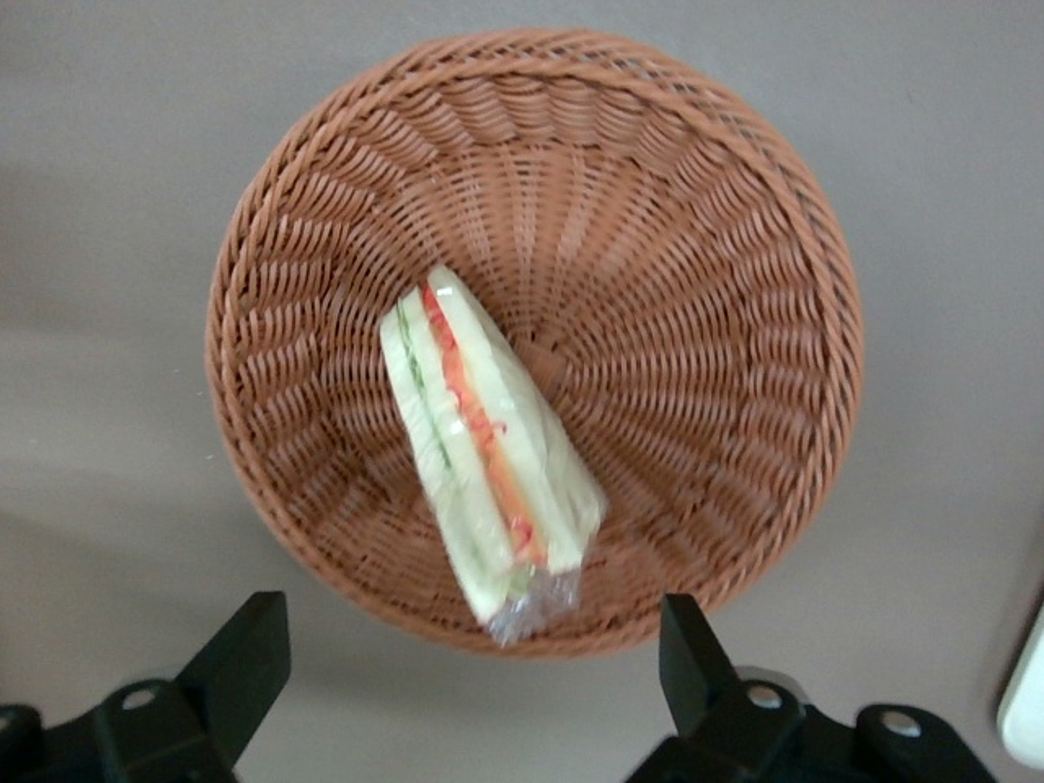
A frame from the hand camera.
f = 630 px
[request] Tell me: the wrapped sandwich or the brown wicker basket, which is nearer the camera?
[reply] The wrapped sandwich
